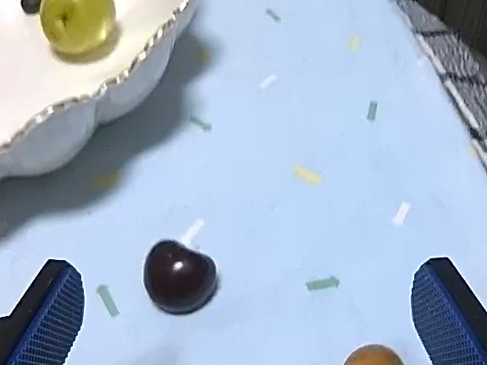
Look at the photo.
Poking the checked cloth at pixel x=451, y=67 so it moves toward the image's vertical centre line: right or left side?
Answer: right
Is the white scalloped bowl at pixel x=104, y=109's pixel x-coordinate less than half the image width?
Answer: yes
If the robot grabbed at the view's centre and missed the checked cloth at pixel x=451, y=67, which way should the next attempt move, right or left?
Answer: right
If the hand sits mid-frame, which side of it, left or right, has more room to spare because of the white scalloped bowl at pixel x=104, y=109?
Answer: right
